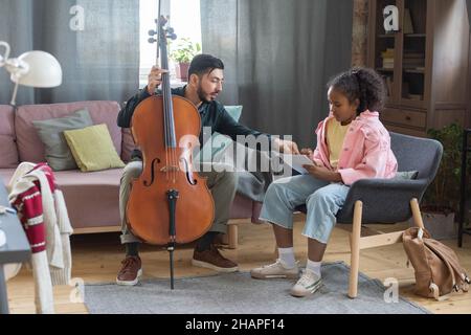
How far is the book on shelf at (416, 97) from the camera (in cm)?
457.4
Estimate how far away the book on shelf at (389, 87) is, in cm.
483.6
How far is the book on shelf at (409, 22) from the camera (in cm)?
470.3
